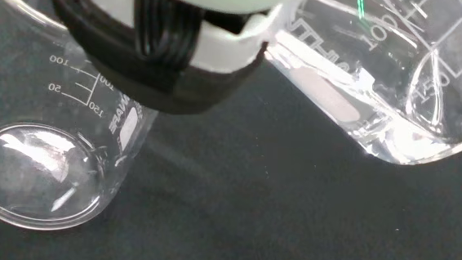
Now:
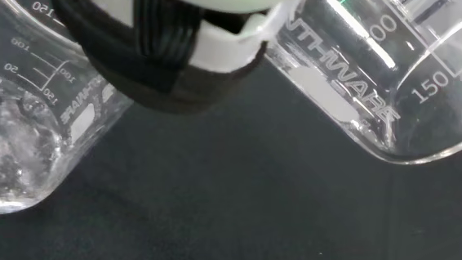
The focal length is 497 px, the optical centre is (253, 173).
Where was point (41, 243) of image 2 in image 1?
[108, 251]
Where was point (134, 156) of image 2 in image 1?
[187, 157]
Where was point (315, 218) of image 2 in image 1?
[385, 194]
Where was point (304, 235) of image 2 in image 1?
[376, 212]
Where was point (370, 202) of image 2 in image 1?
[444, 170]
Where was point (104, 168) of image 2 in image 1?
[159, 171]
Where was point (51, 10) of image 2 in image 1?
hidden
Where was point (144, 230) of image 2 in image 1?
[207, 227]
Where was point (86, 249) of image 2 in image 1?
[153, 252]
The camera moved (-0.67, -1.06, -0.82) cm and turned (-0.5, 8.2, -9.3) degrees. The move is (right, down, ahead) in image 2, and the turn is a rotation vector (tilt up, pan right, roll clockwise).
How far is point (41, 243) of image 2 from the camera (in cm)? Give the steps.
In image 1: (108, 251)
Lens distortion: small
With the camera's turn undone = (108, 251) rotated by (0.5, -8.2, 9.3) degrees = (16, 219)
Parallax in x = 16 − 41 = -25 px
Pixels from centre = 16 − 253 = -237 px
Depth = (focal length × move right − pixels from centre × move ahead) ÷ parallax = (497 × (-0.67) − (-237) × (-0.82)) ÷ (-25) = (-332.99 − 194.34) ÷ (-25) = -527.33 ÷ (-25) = 21.1 cm
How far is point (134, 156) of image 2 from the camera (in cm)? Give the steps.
In image 1: (187, 157)
Lens distortion: small
With the camera's turn undone = (187, 157) rotated by (0.5, -8.2, 9.3) degrees = (117, 135)
Parallax in y = 135 − 156 = -21 px
Pixels from centre = 135 − 173 = -38 px
Depth = (focal length × move down − pixels from centre × move ahead) ÷ parallax = (497 × (-1.06) − (-38) × (-0.82)) ÷ (-21) = (-526.82 − 31.16) ÷ (-21) = -557.98 ÷ (-21) = 26.6 cm
